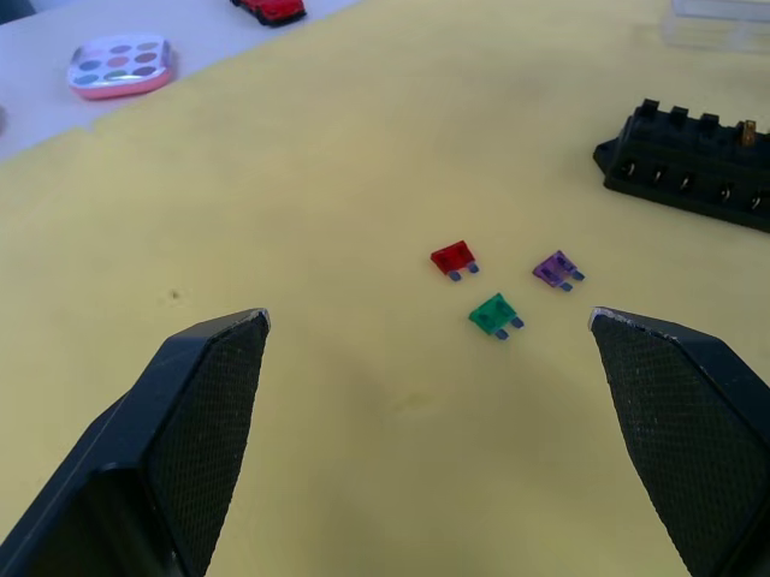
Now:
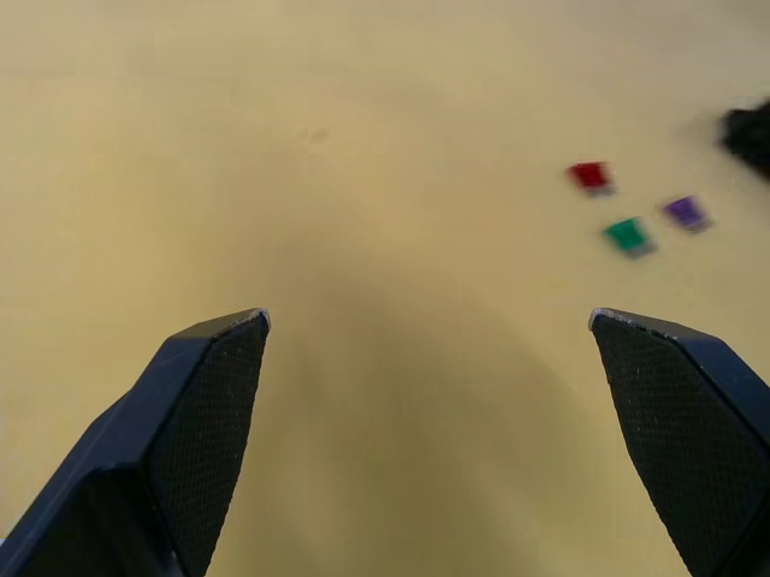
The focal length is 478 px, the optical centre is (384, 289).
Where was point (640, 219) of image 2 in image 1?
[508, 291]
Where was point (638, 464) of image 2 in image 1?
on the gripper
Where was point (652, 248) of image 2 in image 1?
[519, 322]
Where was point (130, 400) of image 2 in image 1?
on the gripper
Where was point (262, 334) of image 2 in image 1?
on the gripper
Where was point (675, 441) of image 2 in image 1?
on the gripper
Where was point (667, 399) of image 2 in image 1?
on the gripper
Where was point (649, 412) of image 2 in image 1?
on the gripper
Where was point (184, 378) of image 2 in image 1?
on the gripper
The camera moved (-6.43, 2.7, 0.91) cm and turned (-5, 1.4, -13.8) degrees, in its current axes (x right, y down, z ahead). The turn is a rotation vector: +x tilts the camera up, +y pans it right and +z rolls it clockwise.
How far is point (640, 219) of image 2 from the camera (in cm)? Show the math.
Match in image 1: (508, 291)
Lens distortion: small
Corrected for the turn = (508, 291) rotated by (5, -1.4, 13.8) degrees = (497, 278)
Disparity in x = 497 - 640 = -143 px
Pixels from centre = 497 - 384 = 113 px
Depth = (focal length × move right - pixels from centre × move ahead) / disparity = (478 × (-6.43) - 113 × 0.91) / (-143) = (-3073.54 - 102.83) / (-143) = -3176.37 / (-143) = 22.2 cm
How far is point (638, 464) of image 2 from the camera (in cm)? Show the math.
Match in image 1: it moves with the camera, so can't triangulate
Depth ≈ 8.5 cm
